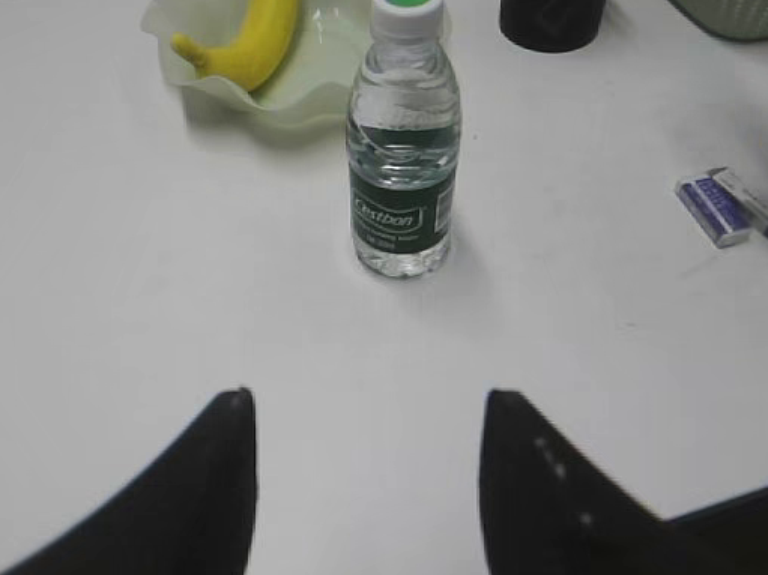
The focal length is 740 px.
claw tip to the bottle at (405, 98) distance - 0.24 m
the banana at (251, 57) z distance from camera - 0.51 m
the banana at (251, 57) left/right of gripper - Left
